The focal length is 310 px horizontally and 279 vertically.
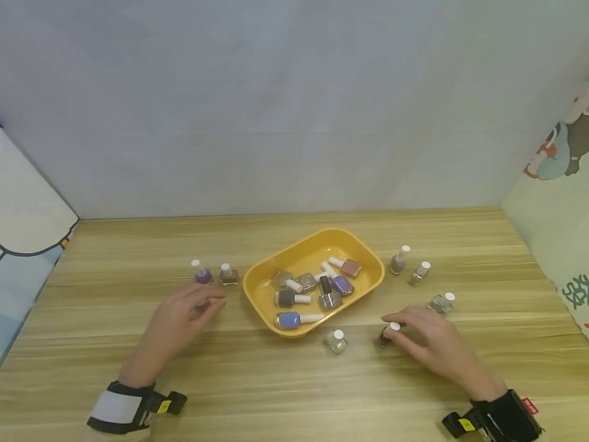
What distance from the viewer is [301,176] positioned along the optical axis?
66.7 cm

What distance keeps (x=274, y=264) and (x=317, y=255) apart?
91mm

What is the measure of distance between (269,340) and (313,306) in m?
0.104

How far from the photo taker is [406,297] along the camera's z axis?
0.599 m

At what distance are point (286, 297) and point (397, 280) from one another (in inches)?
8.87

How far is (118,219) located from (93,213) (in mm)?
54

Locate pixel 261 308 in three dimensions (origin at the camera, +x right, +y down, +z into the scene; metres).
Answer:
(-0.061, 0.179, 0.579)

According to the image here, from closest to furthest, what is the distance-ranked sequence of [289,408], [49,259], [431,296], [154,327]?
[154,327] → [289,408] → [431,296] → [49,259]

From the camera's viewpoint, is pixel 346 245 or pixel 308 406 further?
pixel 346 245

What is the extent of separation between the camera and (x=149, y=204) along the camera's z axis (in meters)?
0.697

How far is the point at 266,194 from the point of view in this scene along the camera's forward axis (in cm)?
69.4

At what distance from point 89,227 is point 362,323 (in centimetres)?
63.9

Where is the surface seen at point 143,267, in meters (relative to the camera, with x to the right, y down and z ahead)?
(-0.302, 0.103, 0.625)

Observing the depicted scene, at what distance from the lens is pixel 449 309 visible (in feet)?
1.819

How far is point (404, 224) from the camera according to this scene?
716 millimetres

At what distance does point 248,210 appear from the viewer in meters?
0.731

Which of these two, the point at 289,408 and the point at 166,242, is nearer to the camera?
the point at 289,408

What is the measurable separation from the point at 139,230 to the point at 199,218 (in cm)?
13.1

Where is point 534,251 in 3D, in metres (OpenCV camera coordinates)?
(0.498, 0.070, 0.650)

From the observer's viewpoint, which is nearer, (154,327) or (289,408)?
(154,327)

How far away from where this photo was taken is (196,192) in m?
0.675

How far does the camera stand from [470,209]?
744 mm

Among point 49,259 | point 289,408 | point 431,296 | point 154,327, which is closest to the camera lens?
point 154,327
